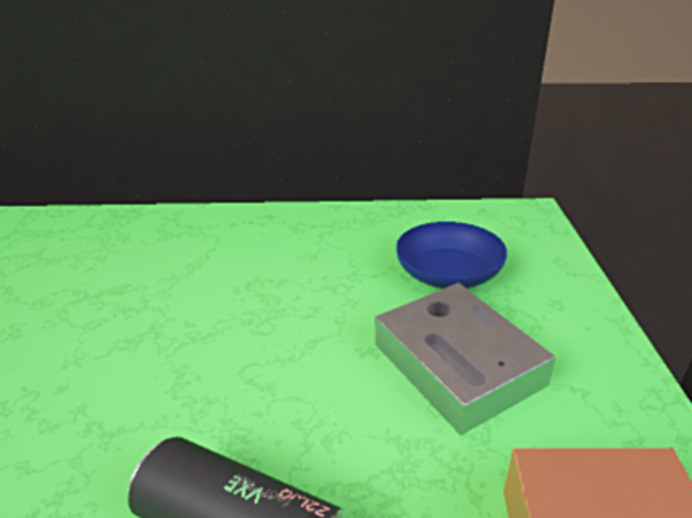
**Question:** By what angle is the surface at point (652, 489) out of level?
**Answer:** 0°

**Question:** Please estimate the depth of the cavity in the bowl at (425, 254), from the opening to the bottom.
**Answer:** 2.6 centimeters

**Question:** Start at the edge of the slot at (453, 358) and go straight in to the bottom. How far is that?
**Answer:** 1.1 centimeters

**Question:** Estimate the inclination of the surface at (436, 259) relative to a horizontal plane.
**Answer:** 0°

